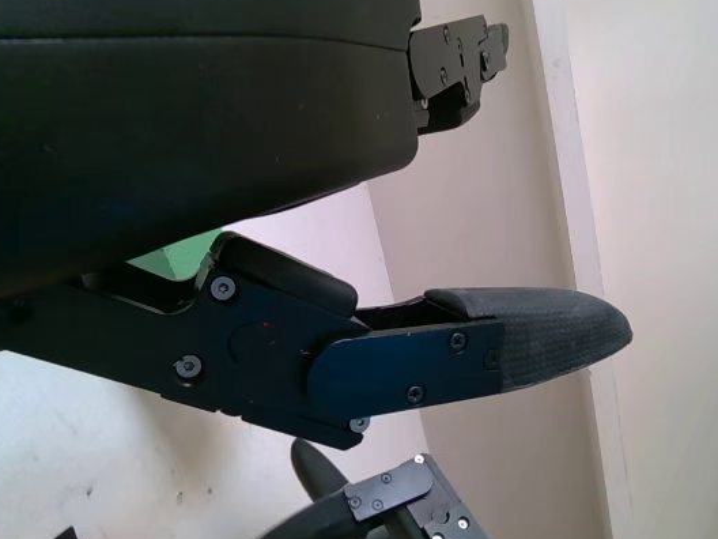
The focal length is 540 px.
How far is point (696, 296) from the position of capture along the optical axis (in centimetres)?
57.9

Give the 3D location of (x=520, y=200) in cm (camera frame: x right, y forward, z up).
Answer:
(17.5, 57.5, 7.4)

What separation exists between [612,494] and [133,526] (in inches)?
21.62

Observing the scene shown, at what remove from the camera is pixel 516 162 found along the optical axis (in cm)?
56.6

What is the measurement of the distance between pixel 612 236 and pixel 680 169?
95 millimetres

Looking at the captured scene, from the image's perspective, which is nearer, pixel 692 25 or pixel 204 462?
pixel 204 462

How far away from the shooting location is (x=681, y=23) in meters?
0.526

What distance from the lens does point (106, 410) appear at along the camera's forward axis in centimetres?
23.0

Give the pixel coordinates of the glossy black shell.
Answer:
(170,14)

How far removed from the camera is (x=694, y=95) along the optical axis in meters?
0.537

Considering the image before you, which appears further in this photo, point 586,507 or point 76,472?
point 586,507

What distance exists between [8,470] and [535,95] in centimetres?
53.2

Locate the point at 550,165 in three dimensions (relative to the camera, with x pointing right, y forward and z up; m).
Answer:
(0.200, 0.553, 0.108)

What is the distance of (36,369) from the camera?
0.202 metres

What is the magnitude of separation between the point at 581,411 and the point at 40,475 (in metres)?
0.548

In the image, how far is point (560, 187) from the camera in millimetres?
539

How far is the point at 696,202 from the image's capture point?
55.7cm
